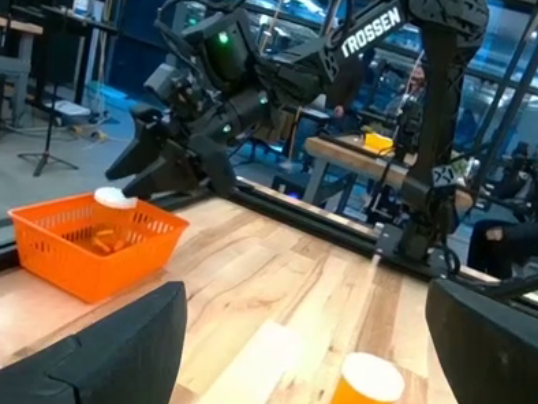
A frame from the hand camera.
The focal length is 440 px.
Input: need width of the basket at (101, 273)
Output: 15.4 cm
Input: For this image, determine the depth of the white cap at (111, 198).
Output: 46.9 cm
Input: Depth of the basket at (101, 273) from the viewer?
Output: 37.9 cm
